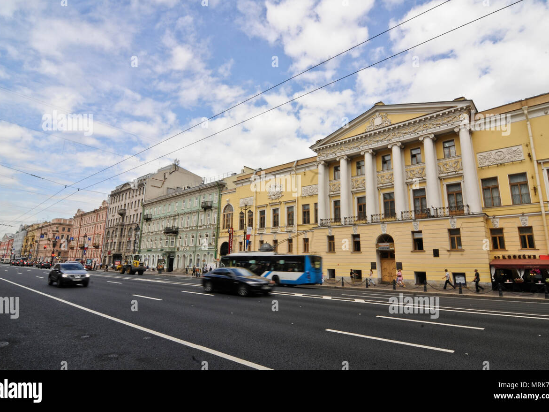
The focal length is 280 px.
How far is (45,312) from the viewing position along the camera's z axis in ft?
29.2

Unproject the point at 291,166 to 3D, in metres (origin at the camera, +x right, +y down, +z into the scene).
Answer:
(2.22, -5.14, 37.30)

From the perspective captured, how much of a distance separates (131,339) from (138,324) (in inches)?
56.9

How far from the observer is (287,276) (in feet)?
78.2

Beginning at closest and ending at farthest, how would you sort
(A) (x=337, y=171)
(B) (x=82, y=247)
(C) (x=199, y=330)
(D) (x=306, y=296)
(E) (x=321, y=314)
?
(C) (x=199, y=330) < (E) (x=321, y=314) < (D) (x=306, y=296) < (A) (x=337, y=171) < (B) (x=82, y=247)

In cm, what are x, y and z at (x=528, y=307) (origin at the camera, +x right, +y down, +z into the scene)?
(1171, 467, 1305)

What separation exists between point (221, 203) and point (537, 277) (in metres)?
37.3

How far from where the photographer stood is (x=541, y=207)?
2113cm

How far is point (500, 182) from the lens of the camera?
2345cm

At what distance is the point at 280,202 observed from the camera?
124ft

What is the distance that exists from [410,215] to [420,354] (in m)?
23.7

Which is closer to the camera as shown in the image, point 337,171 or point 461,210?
point 461,210

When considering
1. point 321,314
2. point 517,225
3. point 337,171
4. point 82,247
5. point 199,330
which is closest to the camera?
point 199,330

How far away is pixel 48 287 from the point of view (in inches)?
629

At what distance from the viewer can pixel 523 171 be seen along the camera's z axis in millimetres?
22417

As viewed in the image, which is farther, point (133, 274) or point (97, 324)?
point (133, 274)

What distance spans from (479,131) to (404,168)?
6.71 meters

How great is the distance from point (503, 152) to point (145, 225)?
59617mm

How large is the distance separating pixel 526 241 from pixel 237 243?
103ft

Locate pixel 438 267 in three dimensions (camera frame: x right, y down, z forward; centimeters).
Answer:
(1390, 520, 2403)

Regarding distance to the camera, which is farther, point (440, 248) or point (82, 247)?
point (82, 247)

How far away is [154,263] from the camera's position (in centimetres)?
5497
